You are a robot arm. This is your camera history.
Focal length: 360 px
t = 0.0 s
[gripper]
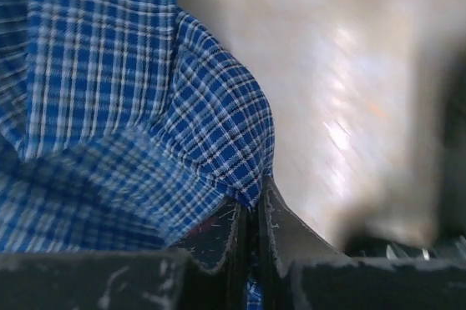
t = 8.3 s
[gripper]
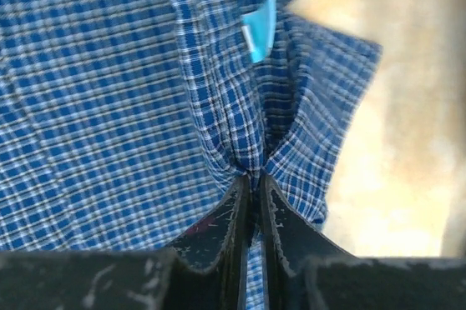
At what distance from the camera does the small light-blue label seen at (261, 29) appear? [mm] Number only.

161

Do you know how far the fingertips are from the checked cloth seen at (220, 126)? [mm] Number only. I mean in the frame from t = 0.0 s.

30

